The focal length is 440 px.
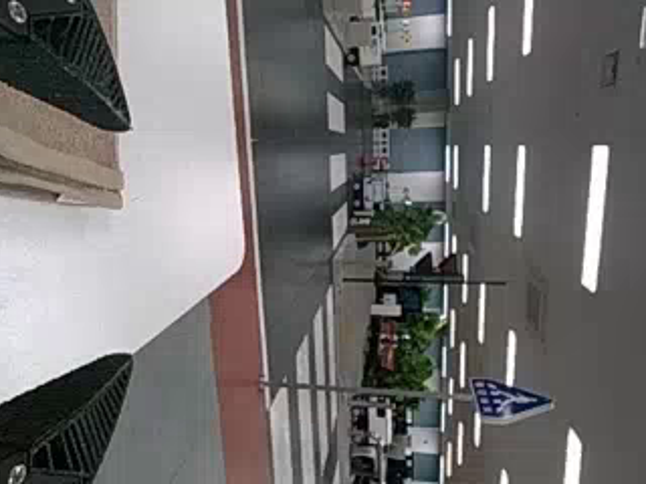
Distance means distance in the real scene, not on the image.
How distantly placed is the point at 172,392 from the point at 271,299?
169.7 centimetres

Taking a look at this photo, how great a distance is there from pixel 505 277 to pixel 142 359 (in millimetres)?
6314

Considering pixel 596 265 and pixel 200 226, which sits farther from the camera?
pixel 596 265

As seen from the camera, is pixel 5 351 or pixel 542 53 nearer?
pixel 5 351

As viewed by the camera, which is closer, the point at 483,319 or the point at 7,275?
the point at 7,275

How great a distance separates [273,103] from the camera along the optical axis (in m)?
3.846

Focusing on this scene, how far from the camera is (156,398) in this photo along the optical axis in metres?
1.967

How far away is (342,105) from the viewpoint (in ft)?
26.381

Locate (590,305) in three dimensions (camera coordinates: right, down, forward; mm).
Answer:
(2375, 565, 3974)

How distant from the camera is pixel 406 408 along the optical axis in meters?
9.924

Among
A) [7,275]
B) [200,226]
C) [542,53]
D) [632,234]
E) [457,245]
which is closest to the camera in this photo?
[7,275]

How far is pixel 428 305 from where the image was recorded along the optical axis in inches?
542.38

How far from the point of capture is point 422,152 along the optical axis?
1439.3 cm

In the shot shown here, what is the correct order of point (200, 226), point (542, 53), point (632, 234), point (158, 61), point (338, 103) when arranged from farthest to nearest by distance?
point (338, 103)
point (542, 53)
point (632, 234)
point (200, 226)
point (158, 61)

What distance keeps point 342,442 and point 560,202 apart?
5112 mm

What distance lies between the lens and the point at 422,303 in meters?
13.661

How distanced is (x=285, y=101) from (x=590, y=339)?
3553 mm

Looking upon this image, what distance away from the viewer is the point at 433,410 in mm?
13883

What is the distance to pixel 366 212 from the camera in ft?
31.569

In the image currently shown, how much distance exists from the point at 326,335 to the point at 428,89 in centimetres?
1045.9

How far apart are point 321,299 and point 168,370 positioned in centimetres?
393.8

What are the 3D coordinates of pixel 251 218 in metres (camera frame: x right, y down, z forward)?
(-0.539, -0.175, 3.266)

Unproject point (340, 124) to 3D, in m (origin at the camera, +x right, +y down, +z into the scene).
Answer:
(0.298, -2.109, 7.827)
